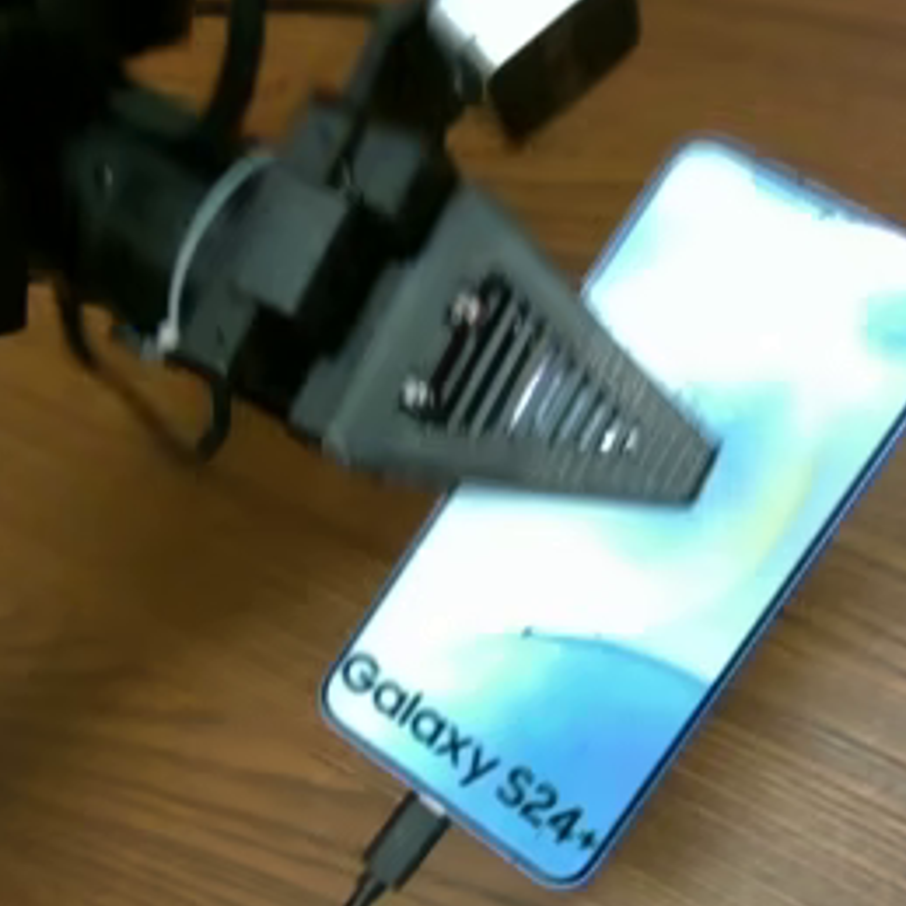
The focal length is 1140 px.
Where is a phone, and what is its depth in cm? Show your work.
Position in the image: (564, 627)
Edges: (445, 806), (847, 203)
Size in the image = √((847 − 445)² + (806 − 203)²) = 725 px
Physical size ≈ 16.1 cm
Distance from the camera = focal length × physical size ÷ size in the image = 1140 × 16.1 ÷ 725 = 25.3 cm
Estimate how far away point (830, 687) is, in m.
0.394
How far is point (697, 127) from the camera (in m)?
0.480
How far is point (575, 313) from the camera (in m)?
0.241
